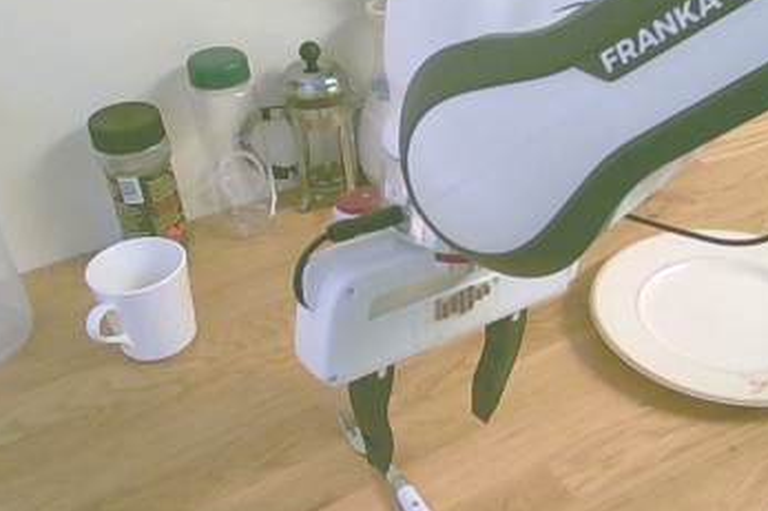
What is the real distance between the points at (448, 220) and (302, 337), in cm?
18.0
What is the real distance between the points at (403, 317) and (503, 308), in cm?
8.2
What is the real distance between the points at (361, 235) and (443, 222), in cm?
13.2
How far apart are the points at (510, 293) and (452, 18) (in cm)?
19.9
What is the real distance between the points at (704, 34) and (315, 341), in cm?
28.4
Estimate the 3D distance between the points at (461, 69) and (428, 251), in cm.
17.4
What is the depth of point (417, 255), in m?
0.491
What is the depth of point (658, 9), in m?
0.288
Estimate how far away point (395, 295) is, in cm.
49.8
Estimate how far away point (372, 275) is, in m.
0.476
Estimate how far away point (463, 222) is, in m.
0.346
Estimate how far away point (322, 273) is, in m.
0.471
